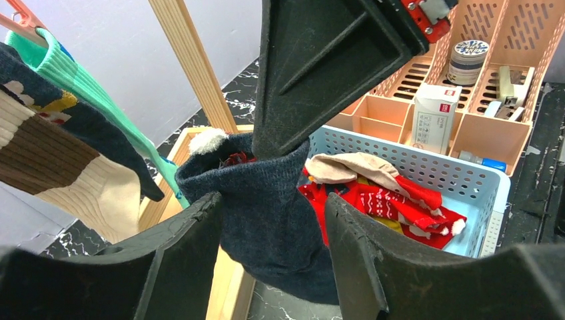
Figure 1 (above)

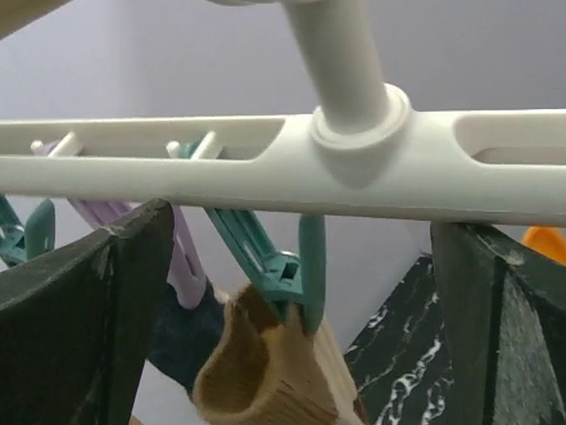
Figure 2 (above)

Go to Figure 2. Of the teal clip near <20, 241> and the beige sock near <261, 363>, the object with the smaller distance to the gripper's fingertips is the beige sock.
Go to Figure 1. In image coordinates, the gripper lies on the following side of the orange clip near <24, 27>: right.
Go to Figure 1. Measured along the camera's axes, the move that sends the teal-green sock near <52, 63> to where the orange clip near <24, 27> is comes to 28 mm to the left, 33 mm up and 5 mm forward.
